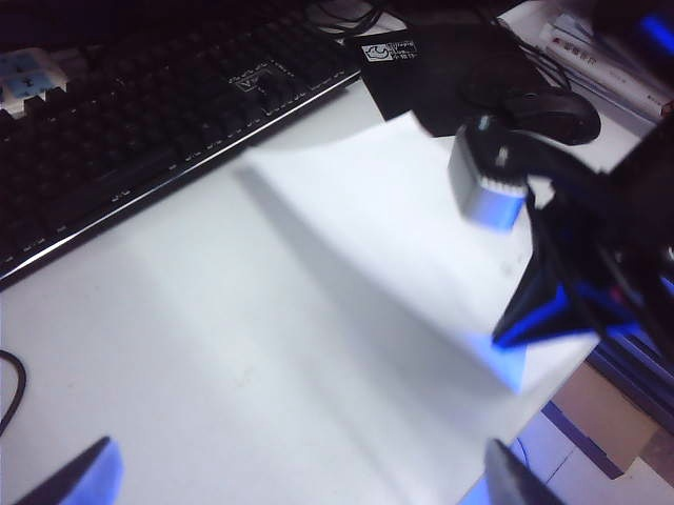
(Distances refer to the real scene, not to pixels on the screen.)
The distance separating the spot at pixel (11, 236) and the spot at pixel (255, 40) is roughly 0.310 m.
The estimated depth of the spot at pixel (255, 40) from the camera is 0.511 m.
Relative to the spot at pixel (599, 74), the spot at pixel (621, 467) is further back by 0.525 m.
The distance from the camera to the spot at pixel (220, 20) comes out to 0.515 m.
